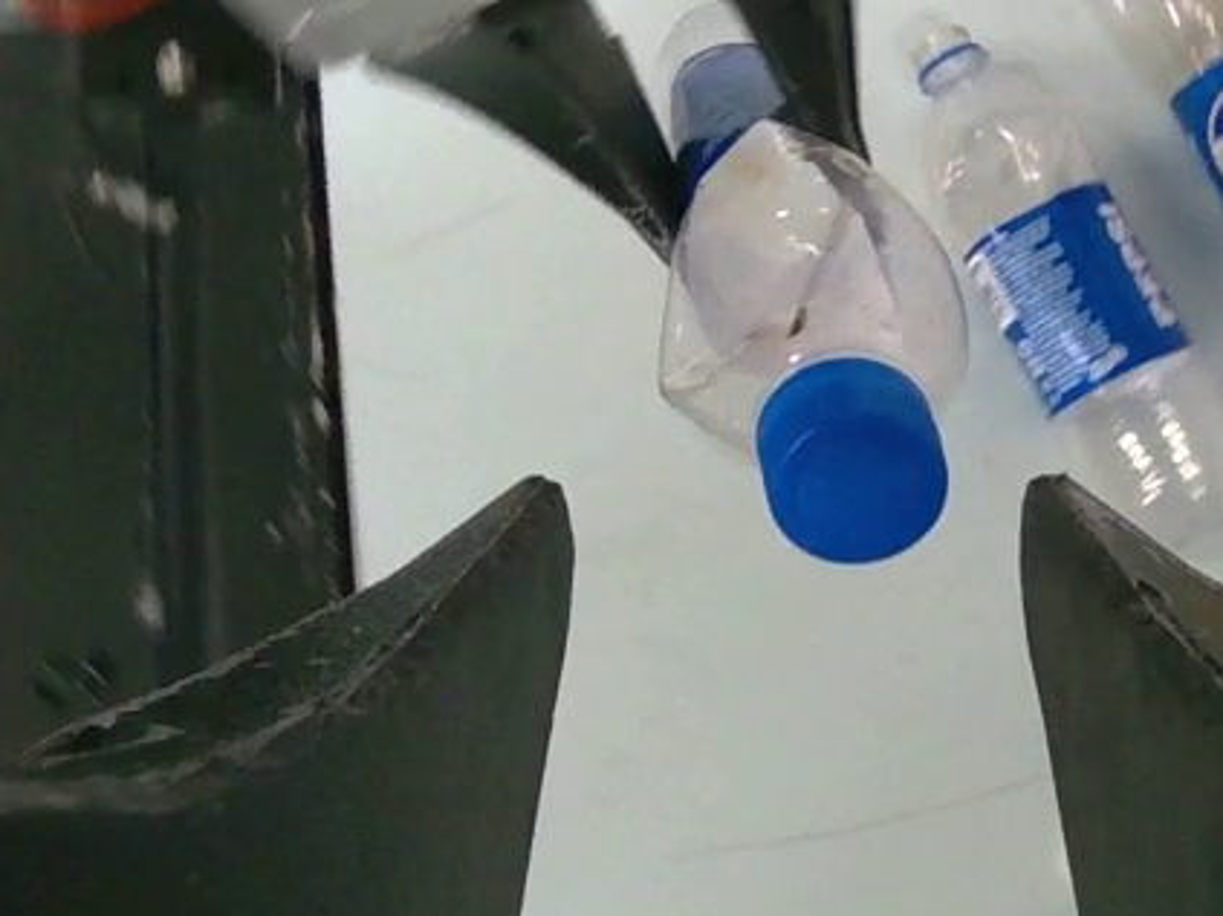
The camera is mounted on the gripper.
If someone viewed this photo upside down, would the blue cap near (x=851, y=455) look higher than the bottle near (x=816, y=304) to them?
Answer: yes
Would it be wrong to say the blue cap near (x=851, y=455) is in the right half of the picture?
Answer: no
